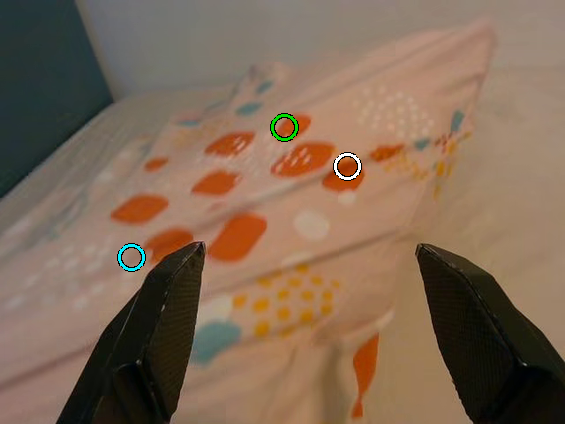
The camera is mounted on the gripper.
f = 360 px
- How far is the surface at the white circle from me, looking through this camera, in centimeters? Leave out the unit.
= 24.2
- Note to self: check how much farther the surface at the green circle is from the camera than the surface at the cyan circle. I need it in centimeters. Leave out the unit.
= 7.8
